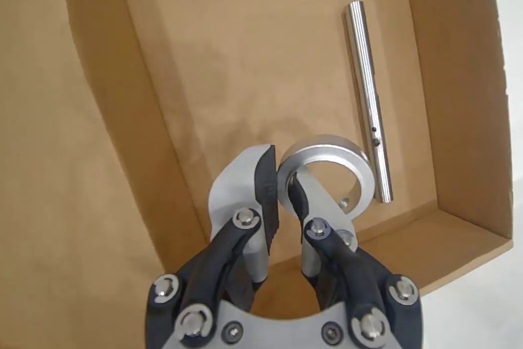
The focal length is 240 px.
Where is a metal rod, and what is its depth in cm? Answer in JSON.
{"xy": [356, 21], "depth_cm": 17.9}
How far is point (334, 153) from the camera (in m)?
0.123
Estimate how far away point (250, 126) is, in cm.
18.5
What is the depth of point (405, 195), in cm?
21.7
